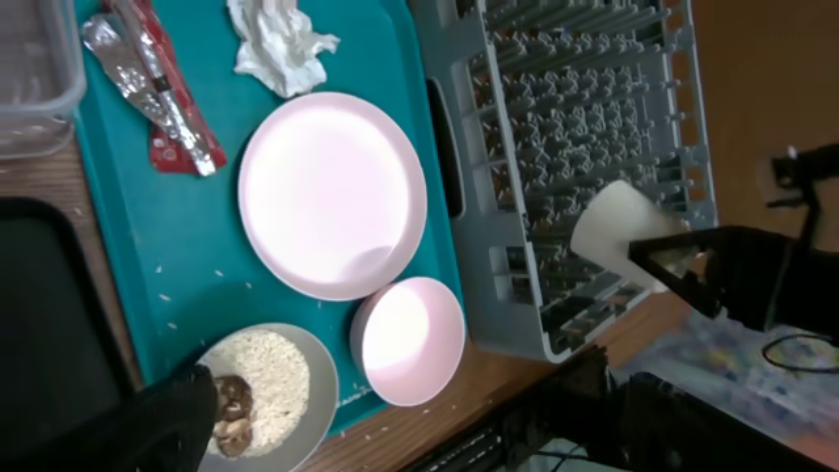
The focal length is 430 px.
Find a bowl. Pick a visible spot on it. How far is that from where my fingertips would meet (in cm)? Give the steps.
Where the fingertips would meet: pixel (416, 387), depth ≈ 9.5 cm
Bowl: pixel (409, 325), depth ≈ 44.3 cm
Ahead = object depth - fingertip depth = 44.3 - 9.5 = 34.8 cm
Right of the fingertips ≈ -1.0 cm
Down from the fingertips ≈ 5.8 cm
Straight-line distance = sqrt(ahead^2 + right^2 + down^2) = sqrt(34.8^2 + (-1.0)^2 + 5.8^2) = 35.3 cm
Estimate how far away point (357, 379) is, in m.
0.413
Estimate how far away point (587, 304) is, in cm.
54.8
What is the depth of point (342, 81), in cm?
40.7
